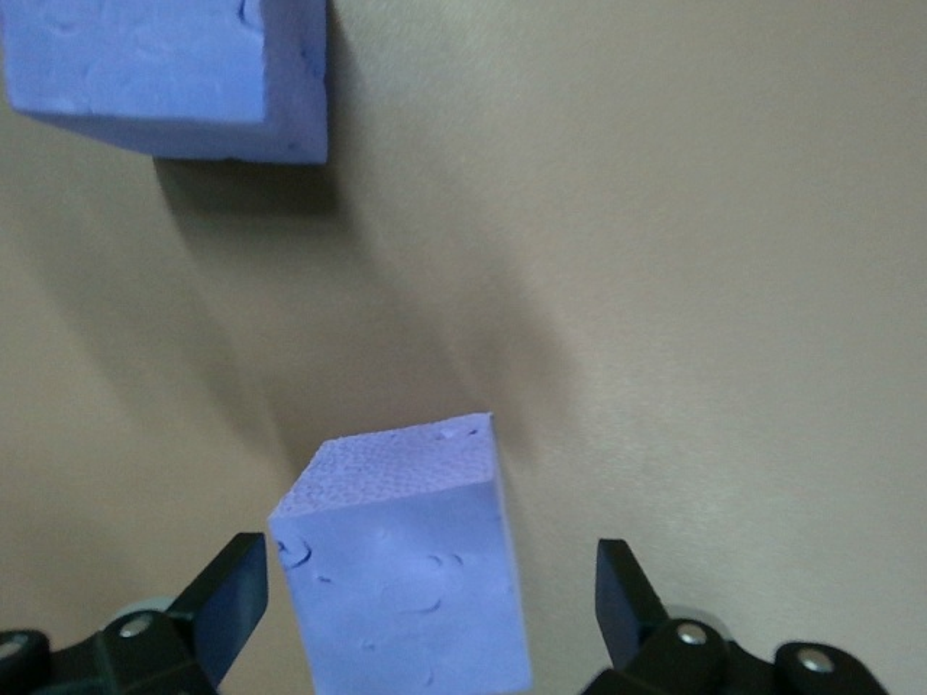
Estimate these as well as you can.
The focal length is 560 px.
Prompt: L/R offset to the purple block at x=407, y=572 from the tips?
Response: 5 millimetres to the left

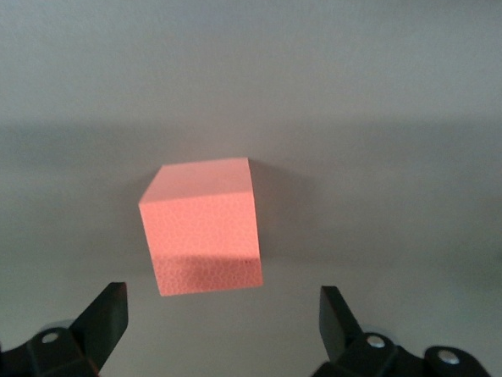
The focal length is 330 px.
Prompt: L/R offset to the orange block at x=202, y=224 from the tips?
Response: 12 millimetres to the left

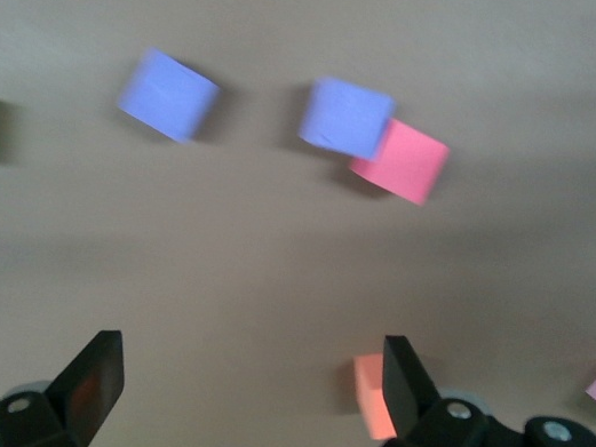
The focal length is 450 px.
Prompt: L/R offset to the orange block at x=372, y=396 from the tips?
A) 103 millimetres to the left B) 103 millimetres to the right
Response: B) 103 millimetres to the right

